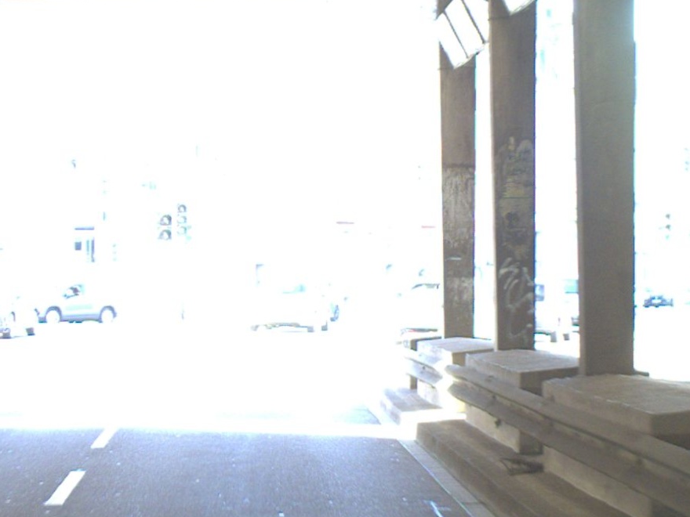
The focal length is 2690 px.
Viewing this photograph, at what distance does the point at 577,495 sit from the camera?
56.0 ft

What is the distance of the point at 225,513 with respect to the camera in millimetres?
17884

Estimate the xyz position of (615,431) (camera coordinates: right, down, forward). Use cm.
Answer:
(157, 100, 1570)

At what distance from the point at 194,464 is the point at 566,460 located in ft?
11.9

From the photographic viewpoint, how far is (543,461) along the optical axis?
20186 millimetres

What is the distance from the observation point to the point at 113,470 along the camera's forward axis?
21.7 metres

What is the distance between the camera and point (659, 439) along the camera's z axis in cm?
1441

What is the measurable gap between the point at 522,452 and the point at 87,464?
3.77 meters

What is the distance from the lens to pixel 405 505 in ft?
61.3

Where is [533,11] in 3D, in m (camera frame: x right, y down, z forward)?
(1.78, -2.32, 25.53)

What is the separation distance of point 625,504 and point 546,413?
159 inches

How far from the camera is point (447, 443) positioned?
2449 cm

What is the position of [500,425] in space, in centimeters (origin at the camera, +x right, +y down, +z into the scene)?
(138, 148, 2390)

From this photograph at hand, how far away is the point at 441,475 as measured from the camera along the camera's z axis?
21318 millimetres

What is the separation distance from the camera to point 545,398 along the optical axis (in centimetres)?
1991
